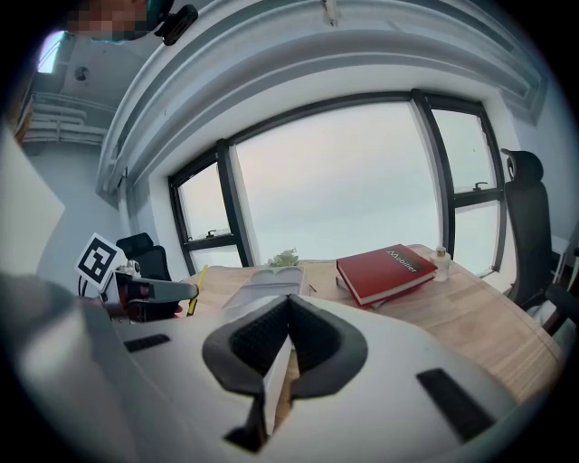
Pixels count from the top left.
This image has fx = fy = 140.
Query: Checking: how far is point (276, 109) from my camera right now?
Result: I'd estimate 31.3 inches.
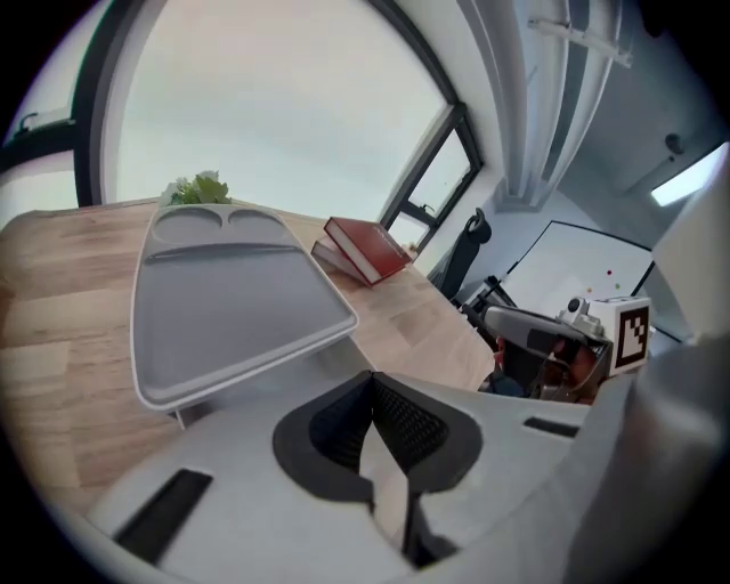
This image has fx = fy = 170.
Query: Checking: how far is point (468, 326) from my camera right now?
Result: I'd estimate 21.5 inches.
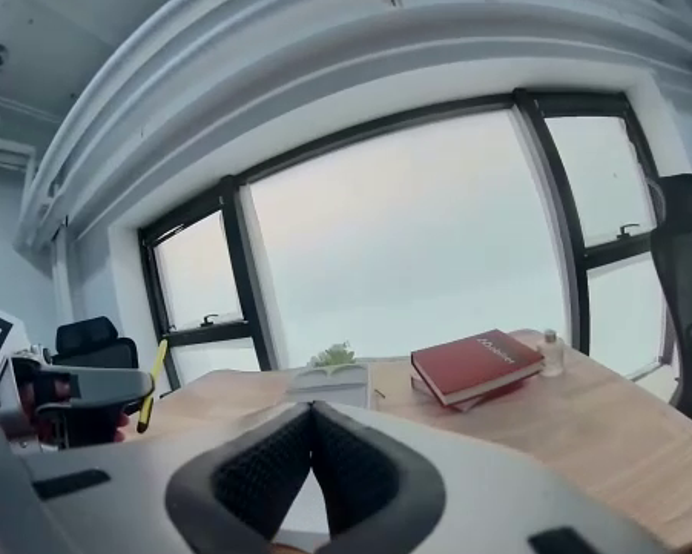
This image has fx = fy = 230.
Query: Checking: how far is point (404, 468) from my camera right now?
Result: I'd estimate 2.2 inches.
